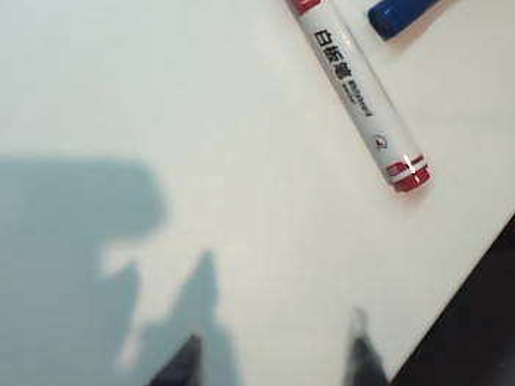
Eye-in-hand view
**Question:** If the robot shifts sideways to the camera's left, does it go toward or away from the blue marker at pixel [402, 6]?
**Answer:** Away from.

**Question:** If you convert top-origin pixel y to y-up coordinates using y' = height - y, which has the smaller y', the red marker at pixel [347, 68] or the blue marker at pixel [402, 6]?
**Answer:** The red marker.

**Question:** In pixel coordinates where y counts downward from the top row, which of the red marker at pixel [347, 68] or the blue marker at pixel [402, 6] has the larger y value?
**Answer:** The red marker.

